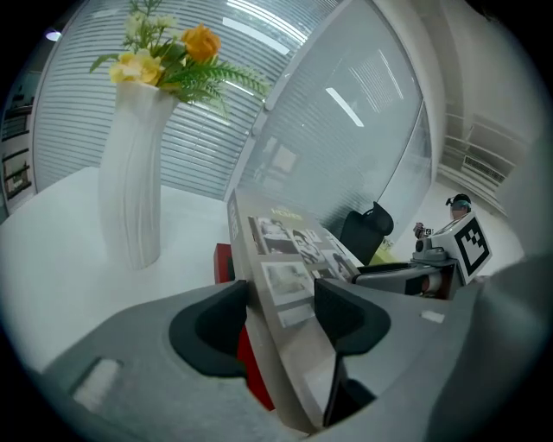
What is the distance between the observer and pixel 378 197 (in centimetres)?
92.3

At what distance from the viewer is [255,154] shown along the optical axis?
1.475ft

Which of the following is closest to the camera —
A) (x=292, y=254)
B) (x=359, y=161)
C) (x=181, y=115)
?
(x=292, y=254)

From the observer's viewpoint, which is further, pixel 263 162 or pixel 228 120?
pixel 263 162

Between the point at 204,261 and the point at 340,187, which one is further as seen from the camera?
the point at 340,187

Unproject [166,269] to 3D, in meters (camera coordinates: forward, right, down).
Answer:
(0.170, -0.185, 0.085)

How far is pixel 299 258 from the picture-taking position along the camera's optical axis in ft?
0.390

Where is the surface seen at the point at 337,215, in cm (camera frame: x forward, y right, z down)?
(83.2, 40.0, -2.5)

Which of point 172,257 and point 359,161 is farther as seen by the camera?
point 359,161

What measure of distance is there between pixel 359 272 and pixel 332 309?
0.485ft

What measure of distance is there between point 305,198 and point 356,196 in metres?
0.424

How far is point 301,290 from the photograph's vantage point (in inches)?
3.88

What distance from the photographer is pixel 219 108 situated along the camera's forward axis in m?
0.320

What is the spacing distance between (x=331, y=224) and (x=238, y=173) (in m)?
0.690

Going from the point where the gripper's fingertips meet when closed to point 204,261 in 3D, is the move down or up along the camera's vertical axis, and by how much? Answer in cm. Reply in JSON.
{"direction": "down", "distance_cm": 2.9}

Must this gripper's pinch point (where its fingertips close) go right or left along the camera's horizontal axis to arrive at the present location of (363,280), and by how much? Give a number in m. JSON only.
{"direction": "right", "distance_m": 0.093}

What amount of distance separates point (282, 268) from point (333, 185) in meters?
0.693

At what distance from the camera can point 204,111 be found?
30.9 centimetres

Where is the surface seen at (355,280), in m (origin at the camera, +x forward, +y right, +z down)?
(0.137, 0.095, 0.076)

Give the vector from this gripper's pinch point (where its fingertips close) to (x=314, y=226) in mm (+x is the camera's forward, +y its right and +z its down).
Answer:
(69, 44, -43)

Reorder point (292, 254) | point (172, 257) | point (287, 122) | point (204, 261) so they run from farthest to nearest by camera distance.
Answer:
point (287, 122) > point (204, 261) > point (172, 257) > point (292, 254)

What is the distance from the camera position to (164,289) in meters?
0.145

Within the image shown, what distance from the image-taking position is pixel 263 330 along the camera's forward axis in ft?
0.228

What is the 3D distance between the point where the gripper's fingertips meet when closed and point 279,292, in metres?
0.021

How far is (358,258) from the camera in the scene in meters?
0.864

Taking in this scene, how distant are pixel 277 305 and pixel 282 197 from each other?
541mm

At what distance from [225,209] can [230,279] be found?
0.292 m
